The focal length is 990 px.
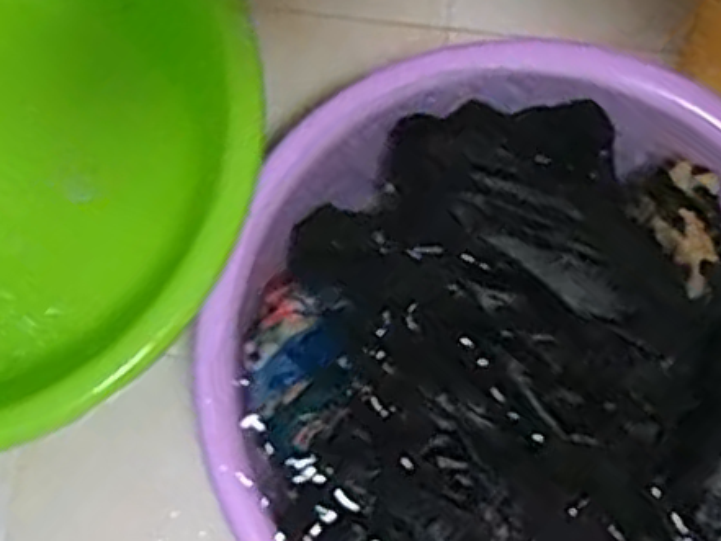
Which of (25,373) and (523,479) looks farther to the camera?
(25,373)

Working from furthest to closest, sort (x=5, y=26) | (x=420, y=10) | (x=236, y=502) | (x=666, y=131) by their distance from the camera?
(x=420, y=10) → (x=5, y=26) → (x=666, y=131) → (x=236, y=502)

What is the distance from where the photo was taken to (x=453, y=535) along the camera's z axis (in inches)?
23.66

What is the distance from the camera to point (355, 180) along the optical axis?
0.680 m

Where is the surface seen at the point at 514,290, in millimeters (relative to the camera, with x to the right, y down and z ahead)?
(94, 11, 644)

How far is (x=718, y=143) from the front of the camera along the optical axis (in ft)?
2.263

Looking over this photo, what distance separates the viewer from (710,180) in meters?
0.684

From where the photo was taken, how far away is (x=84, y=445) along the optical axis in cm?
71.7

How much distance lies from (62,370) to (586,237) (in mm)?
389

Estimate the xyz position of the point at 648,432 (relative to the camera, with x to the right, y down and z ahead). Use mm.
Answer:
(172, 97, 641)

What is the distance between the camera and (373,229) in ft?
2.138

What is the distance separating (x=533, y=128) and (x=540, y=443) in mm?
205

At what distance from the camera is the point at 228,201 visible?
62.3 cm

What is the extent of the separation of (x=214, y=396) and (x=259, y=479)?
0.183 ft

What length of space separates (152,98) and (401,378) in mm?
339

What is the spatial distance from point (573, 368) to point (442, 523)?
0.410 ft

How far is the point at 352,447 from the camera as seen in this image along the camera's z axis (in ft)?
1.997

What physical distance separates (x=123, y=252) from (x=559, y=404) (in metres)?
0.355

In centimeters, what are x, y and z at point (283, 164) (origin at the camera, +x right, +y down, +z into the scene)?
(-5.1, -6.9, 63.6)

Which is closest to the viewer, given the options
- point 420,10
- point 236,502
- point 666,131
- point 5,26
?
point 236,502

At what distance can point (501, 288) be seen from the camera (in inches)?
25.35

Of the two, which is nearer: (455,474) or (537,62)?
(455,474)

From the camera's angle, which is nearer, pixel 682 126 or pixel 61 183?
pixel 682 126
